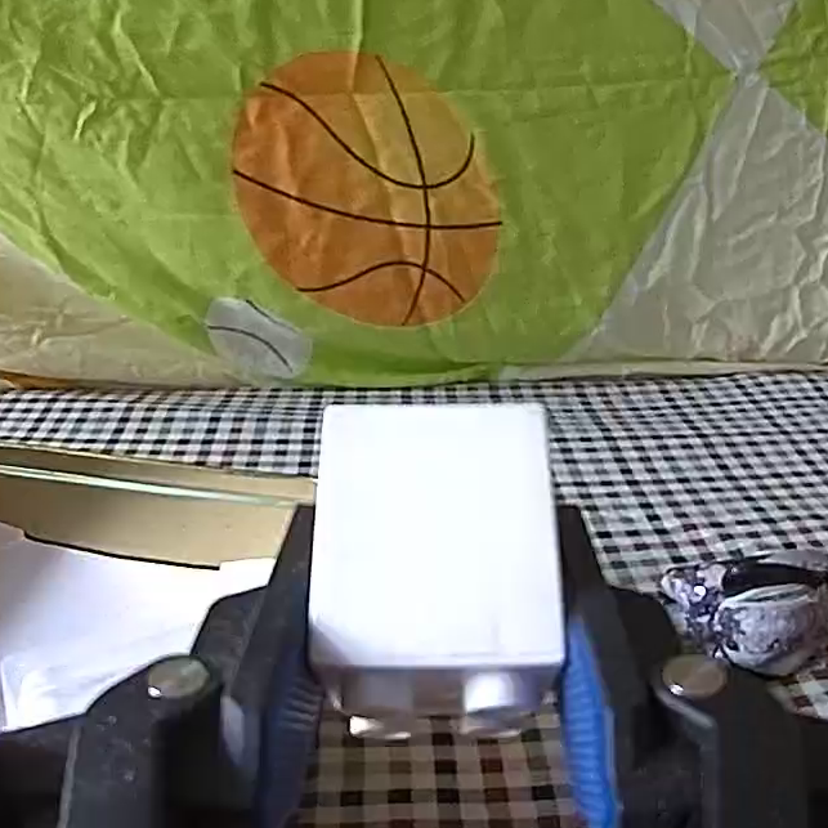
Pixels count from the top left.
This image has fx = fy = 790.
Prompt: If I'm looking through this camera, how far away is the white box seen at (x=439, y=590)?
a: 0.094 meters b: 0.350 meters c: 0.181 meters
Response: a

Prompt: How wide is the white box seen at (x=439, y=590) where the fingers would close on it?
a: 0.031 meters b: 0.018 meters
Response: a

